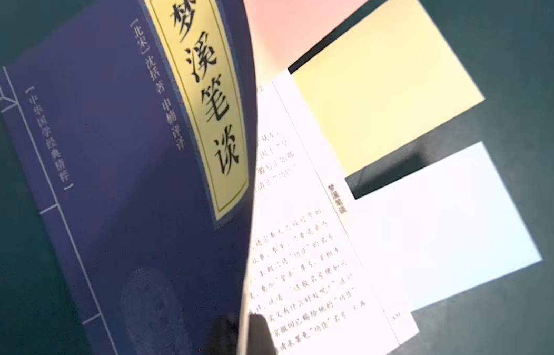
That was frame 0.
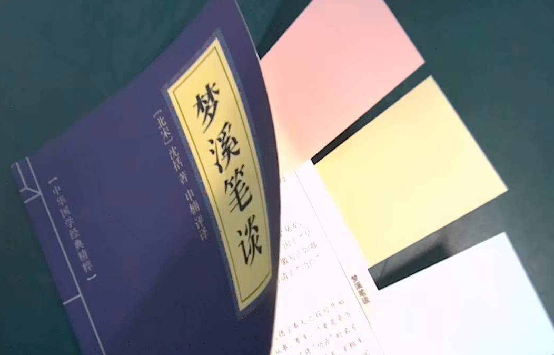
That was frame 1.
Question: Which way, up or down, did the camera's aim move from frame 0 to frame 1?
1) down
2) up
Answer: 2

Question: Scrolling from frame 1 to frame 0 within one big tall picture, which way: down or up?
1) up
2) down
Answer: 2

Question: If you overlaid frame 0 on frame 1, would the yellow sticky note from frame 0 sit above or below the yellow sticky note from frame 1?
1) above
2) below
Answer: 1

